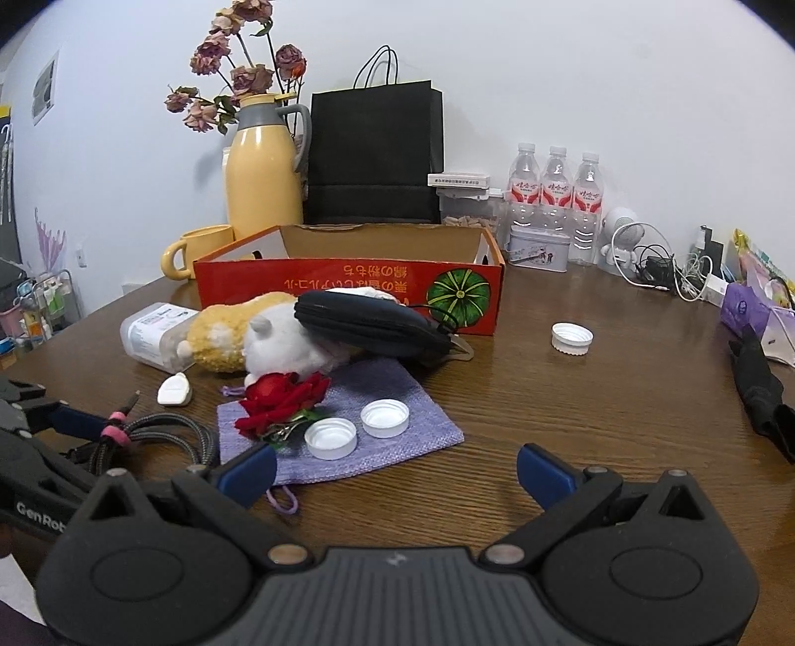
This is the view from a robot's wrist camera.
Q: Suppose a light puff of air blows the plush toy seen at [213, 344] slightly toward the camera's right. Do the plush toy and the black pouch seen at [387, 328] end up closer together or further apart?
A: Closer together
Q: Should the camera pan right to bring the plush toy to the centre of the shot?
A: No
